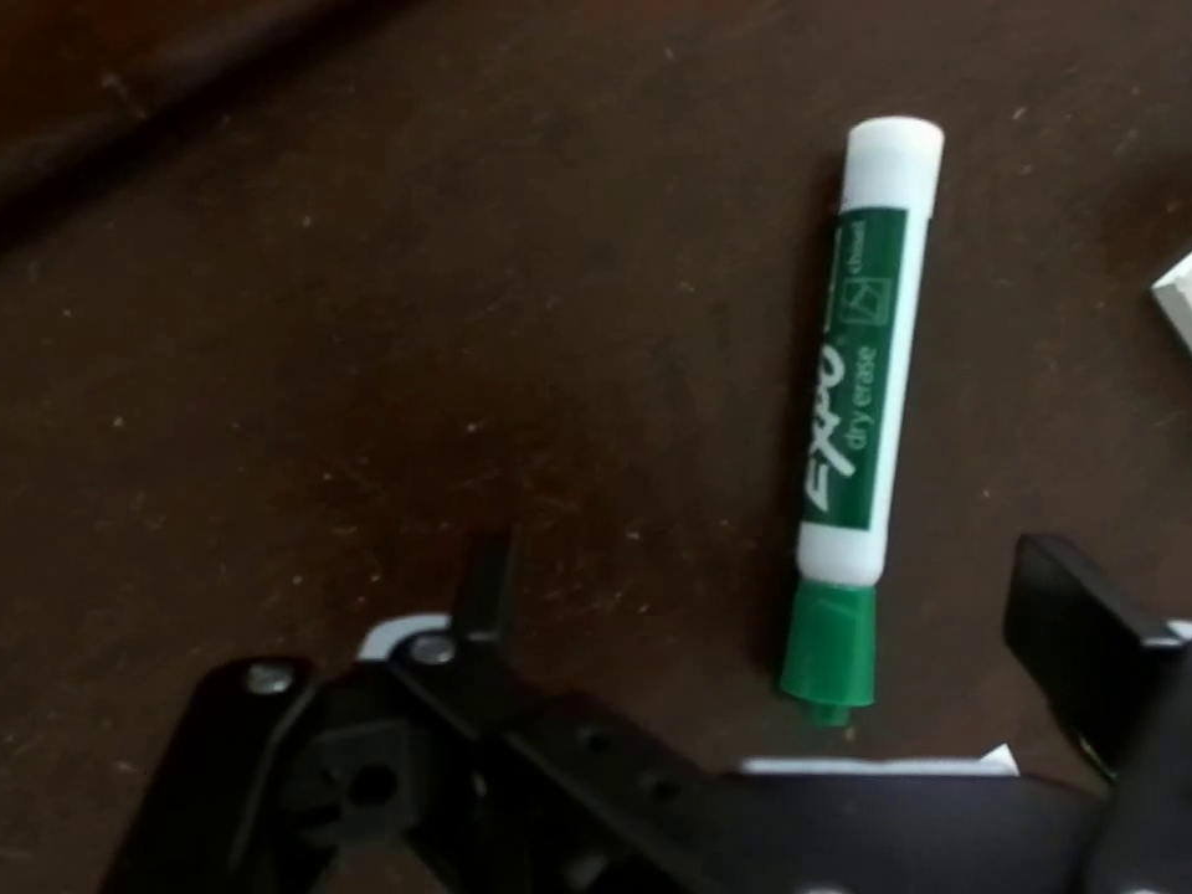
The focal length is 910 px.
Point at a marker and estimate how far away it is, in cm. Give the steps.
Pixel: (863, 374)
Edges: (821, 720), (897, 116)
Size in the image = √((897 − 821)² + (720 − 116)²) = 609 px
Real size ≈ 12.1 cm
Distance = focal length × real size / size in the image = 910 × 12.1 / 609 = 18.1 cm
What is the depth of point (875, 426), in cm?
17.8
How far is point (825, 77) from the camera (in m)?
0.195
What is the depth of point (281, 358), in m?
0.177
